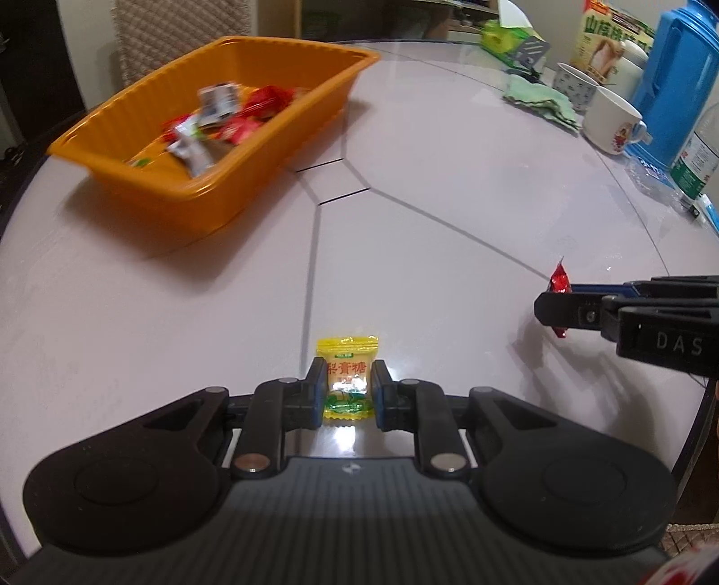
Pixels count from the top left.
Who is nearer to the camera, the white mug @ (616,119) or the tissue pack @ (516,38)? white mug
Which is at less depth: the red packet @ (560,281) or point (327,175)? red packet @ (560,281)
What depth does the camera see the orange basket @ (252,149) at (centimetres)? 17.3
What's farther from the viewpoint: point (498,283) or the yellow candy packet @ (348,375)? point (498,283)
Work out how far the red packet @ (560,281) is from the white mug @ (616,119). Report lengths in centimetres. 36.8
From the camera's point of view, is point (123,202) or the green cloth @ (542,101) farther away? green cloth @ (542,101)
